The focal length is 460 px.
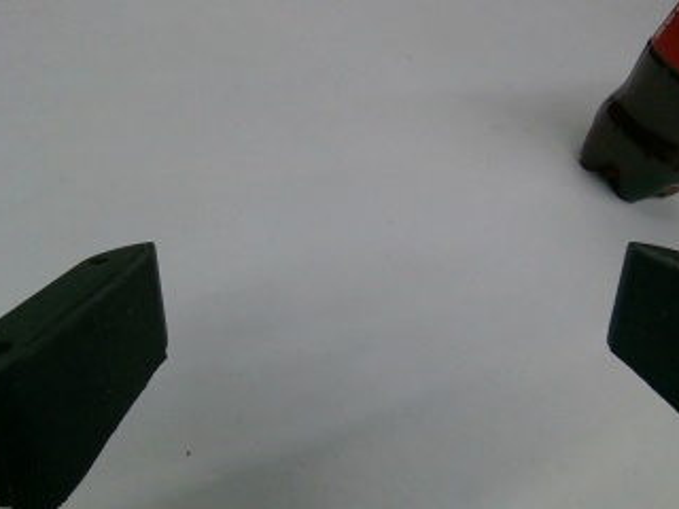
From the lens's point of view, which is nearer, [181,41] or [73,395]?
[73,395]

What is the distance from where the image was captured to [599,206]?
0.749 feet

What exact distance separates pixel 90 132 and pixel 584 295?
21.6 centimetres

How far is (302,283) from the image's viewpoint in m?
0.167

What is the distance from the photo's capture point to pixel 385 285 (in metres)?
0.173

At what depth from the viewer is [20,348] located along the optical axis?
57mm

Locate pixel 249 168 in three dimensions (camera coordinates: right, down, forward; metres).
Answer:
(-0.038, -0.036, 0.195)

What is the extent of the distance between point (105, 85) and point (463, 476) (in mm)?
213

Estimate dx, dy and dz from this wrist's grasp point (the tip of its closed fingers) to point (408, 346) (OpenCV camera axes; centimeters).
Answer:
(1.0, 2.6, 4.8)

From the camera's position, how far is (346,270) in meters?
0.174

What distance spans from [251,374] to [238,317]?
2.0cm

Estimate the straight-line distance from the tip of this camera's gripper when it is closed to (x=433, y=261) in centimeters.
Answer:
7.7

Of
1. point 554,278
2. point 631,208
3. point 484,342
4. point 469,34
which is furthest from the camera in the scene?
point 469,34

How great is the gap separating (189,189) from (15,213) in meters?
0.058

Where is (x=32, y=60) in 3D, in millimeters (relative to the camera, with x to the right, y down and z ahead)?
(-137, -87, 208)

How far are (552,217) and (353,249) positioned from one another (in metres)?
0.104

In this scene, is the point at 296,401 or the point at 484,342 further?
the point at 484,342

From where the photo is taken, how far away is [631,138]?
21.5 cm

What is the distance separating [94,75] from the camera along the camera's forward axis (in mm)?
210

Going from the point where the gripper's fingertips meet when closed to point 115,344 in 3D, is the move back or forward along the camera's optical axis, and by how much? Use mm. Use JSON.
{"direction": "back", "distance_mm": 37}

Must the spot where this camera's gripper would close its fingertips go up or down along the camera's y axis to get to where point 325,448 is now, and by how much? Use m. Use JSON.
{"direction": "down", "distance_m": 0.050}

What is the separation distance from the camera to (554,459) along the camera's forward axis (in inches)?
5.76

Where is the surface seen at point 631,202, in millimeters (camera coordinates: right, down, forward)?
(153, -27, 235)

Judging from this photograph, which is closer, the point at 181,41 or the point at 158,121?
the point at 158,121

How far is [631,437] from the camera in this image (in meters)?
0.156

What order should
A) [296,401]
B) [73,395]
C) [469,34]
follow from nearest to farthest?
[73,395], [296,401], [469,34]

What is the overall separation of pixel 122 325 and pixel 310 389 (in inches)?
3.10
